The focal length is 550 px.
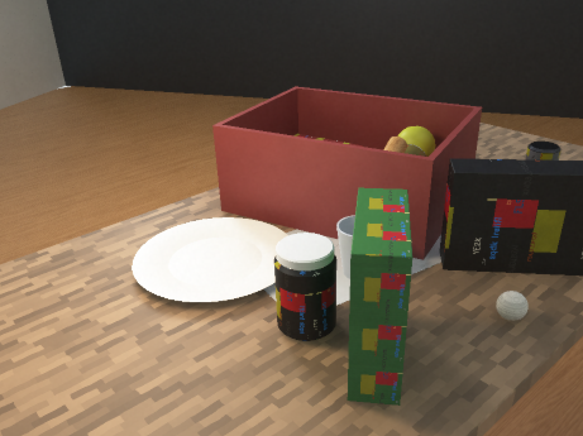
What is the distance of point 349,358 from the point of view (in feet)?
1.949

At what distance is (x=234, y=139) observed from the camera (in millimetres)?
978

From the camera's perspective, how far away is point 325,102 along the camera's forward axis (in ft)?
3.892

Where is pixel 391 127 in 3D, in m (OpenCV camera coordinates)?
(0.203, -0.185, 1.133)

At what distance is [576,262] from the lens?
32.35 inches

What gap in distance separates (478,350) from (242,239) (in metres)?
0.436

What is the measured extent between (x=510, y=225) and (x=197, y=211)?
565 mm

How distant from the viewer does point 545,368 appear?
0.684 metres

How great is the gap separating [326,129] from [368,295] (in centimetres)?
71.2

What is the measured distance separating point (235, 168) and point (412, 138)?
1.086 ft

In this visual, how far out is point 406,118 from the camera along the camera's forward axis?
110.9 cm

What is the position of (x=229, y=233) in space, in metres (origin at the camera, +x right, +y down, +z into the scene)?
(-0.109, 0.027, 0.972)

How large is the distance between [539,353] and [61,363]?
60.0cm

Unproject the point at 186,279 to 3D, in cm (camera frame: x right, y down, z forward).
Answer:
(-16.2, 9.5, 84.9)

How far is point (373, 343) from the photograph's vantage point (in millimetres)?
580

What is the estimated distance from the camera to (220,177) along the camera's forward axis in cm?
103.3

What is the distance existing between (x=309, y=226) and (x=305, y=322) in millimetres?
302

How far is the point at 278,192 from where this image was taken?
978 millimetres
